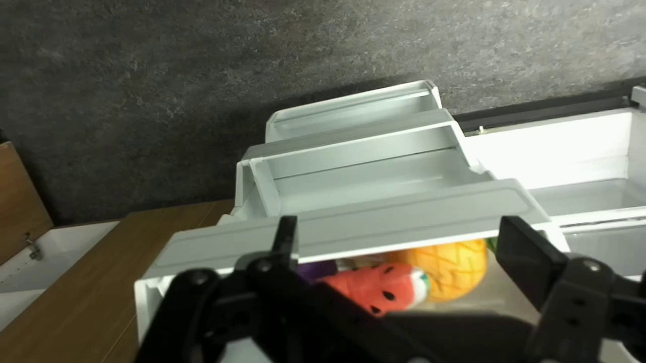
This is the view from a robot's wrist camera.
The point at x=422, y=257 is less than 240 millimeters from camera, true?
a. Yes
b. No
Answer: b.
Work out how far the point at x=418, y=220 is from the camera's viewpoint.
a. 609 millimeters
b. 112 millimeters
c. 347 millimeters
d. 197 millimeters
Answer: c.
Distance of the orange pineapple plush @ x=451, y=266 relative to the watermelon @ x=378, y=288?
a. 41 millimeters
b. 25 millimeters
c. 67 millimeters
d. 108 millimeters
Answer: c.
